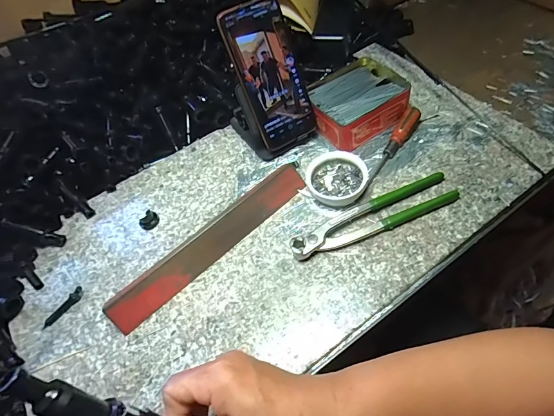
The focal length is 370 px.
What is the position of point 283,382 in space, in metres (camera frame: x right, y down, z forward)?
(0.005, 0.115, 0.241)

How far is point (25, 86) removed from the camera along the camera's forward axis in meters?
0.522

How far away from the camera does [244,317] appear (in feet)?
1.246

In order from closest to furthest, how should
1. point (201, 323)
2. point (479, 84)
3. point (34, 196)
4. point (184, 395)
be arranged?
point (184, 395)
point (201, 323)
point (34, 196)
point (479, 84)

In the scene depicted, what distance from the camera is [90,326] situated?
1.343 ft

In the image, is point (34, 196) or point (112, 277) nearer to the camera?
point (112, 277)

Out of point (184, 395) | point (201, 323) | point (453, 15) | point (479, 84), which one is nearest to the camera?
point (184, 395)

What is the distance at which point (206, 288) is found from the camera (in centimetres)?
40.8

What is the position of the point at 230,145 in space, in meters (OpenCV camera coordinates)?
(-0.066, -0.091, 0.538)

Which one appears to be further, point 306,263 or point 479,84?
point 479,84

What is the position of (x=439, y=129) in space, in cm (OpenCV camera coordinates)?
(22.3, -10.7, 48.7)

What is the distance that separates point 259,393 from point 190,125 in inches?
17.42

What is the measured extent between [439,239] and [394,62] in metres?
0.339

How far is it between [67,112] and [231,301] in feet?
1.136

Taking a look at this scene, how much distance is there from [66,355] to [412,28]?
735 millimetres

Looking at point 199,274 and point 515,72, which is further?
point 515,72

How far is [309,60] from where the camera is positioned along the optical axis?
58.6 centimetres

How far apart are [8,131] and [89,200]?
13.6 centimetres

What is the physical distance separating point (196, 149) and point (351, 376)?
395mm

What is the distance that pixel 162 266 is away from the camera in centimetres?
40.6

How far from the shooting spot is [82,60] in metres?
0.536

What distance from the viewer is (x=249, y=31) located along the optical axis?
0.426 meters

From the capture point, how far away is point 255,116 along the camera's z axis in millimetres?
464
